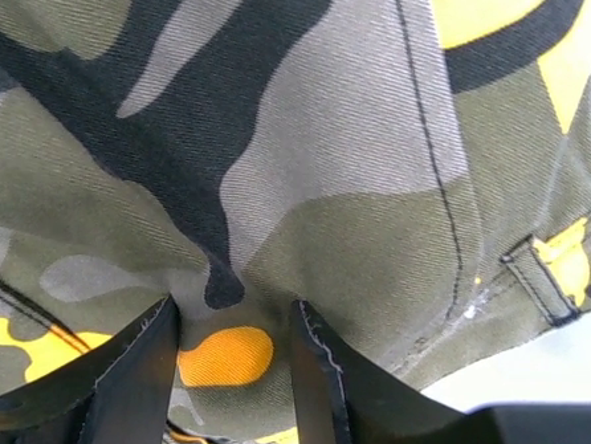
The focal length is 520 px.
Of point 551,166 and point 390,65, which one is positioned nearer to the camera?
point 390,65

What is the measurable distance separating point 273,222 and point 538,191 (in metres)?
0.07

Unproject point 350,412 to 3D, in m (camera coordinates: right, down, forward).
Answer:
(0.008, 0.027, 0.073)

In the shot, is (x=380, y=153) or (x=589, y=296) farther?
(x=589, y=296)

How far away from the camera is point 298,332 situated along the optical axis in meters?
0.12

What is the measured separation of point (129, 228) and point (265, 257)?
37 millimetres

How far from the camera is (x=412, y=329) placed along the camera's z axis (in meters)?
0.16

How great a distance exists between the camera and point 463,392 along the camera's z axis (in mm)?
220

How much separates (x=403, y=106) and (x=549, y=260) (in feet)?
0.31

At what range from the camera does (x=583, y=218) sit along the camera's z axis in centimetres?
17.6

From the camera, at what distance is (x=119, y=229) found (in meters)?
0.13

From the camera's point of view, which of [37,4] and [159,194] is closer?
[37,4]

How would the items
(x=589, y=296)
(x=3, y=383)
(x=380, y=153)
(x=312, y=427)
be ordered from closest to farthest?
(x=312, y=427), (x=380, y=153), (x=3, y=383), (x=589, y=296)

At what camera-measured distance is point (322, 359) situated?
9.6cm

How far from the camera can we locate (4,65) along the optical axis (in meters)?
0.11

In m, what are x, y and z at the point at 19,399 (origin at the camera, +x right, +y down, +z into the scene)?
(-0.040, 0.026, 0.071)

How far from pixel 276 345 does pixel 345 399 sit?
84 millimetres

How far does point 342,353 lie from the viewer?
101mm

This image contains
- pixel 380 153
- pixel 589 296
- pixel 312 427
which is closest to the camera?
pixel 312 427

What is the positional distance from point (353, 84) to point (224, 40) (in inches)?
1.13

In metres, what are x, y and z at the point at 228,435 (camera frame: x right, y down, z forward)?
(-0.025, 0.079, 0.187)

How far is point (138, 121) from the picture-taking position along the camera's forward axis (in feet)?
0.38

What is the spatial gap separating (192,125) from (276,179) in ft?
0.08
